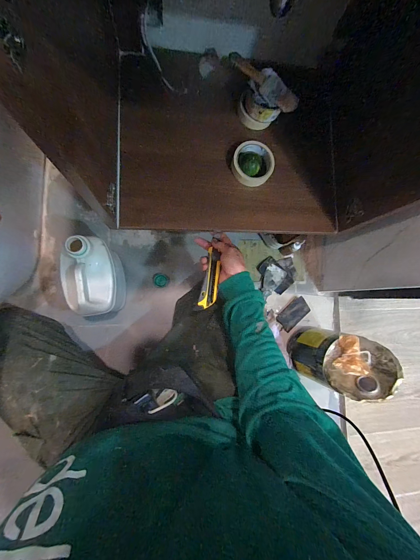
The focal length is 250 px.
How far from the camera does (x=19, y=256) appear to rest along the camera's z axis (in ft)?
2.060

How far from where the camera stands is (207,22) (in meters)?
0.528

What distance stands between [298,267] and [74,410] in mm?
742

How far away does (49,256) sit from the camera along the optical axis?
740 millimetres

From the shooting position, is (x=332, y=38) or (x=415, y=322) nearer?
(x=332, y=38)

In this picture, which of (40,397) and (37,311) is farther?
(37,311)

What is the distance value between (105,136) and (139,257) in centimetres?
34.6

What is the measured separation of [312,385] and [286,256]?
0.459 metres

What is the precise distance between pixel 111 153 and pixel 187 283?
40.5cm

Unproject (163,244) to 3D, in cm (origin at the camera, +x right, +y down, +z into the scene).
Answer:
(-14.8, -11.3, 78.5)

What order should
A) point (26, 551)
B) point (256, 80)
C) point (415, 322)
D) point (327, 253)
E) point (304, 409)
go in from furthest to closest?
point (415, 322), point (327, 253), point (256, 80), point (304, 409), point (26, 551)

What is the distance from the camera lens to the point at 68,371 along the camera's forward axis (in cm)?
49.8

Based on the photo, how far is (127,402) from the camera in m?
0.418

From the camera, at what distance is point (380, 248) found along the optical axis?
615 millimetres

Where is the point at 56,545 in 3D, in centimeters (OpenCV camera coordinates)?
(-14.7, 25.4, 23.5)

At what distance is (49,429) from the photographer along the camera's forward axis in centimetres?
43.8

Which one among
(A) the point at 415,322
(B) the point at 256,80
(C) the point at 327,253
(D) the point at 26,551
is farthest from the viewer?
(A) the point at 415,322

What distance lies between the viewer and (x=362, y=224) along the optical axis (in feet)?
2.193

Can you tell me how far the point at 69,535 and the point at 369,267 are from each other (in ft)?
2.469

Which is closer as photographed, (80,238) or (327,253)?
(80,238)

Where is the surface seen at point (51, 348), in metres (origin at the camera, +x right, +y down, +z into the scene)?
(-0.331, 0.143, 0.512)

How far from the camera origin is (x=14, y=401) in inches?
17.73

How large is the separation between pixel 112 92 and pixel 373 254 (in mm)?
716
